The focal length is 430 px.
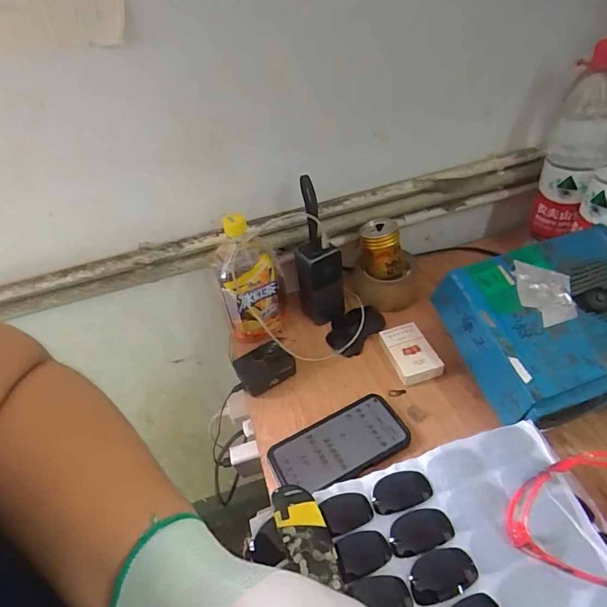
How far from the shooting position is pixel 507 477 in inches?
15.48

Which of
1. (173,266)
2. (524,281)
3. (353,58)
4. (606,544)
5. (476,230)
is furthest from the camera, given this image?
(476,230)

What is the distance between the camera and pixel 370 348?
2.050ft

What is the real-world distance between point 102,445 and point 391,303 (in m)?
0.51

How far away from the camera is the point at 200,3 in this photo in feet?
1.09

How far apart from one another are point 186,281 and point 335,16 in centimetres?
42.4

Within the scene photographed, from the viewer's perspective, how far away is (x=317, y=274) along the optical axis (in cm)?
62.3

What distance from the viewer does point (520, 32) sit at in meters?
0.54

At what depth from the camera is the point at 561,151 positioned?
0.70m

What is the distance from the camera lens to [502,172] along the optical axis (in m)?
0.72

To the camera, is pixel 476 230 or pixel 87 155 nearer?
pixel 87 155

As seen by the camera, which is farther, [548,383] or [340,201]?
[340,201]

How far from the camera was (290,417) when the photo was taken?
558 mm

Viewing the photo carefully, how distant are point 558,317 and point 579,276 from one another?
0.235ft

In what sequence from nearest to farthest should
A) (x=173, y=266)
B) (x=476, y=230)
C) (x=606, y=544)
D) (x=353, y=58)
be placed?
(x=606, y=544) < (x=353, y=58) < (x=173, y=266) < (x=476, y=230)

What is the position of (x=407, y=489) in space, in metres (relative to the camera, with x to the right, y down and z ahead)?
(0.099, 0.177, 0.405)

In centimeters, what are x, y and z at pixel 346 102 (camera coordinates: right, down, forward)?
(5.7, -26.3, 56.1)

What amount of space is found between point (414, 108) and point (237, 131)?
25.6 centimetres

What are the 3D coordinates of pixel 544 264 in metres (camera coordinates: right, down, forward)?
(0.302, -0.049, 0.534)

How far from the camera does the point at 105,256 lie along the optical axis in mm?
625

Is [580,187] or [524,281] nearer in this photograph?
[524,281]

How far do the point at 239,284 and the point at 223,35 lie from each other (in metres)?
0.29

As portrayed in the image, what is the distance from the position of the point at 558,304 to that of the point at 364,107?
35.4 centimetres
